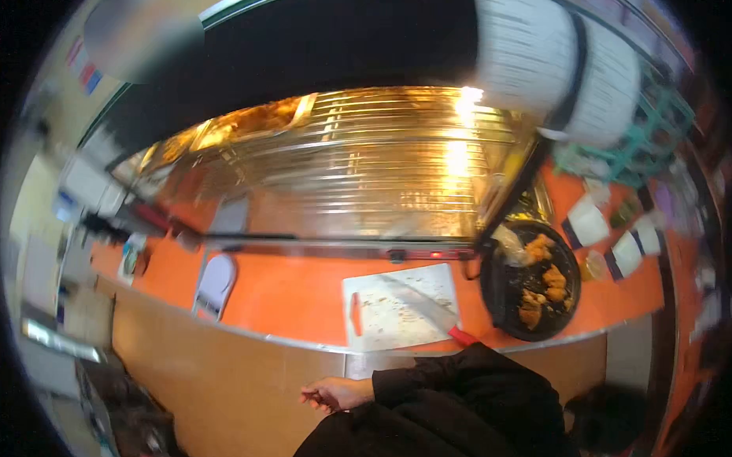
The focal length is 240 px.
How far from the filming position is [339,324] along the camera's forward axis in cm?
71.7

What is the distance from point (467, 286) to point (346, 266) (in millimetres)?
355

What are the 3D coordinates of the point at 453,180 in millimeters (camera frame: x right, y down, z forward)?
(238, -132, 619)

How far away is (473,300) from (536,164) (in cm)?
62.0

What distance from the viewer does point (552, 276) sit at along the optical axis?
0.511 m

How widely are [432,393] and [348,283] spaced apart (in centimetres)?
38.6

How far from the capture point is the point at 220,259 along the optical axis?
2.388ft

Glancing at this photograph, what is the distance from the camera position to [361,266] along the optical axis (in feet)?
2.373

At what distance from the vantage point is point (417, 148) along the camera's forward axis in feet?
2.191

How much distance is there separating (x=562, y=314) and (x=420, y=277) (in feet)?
1.445

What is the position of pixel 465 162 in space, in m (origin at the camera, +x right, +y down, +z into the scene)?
(0.281, -0.190, 0.628)

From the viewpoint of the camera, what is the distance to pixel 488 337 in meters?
0.495

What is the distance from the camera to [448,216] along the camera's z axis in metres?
0.588

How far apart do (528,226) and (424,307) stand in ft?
1.356

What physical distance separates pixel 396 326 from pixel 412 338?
53 millimetres

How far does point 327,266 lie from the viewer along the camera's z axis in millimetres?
725

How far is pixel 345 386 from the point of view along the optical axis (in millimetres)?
354

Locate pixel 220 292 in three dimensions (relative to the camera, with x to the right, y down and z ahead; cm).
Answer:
(-48.9, 21.0, 68.5)
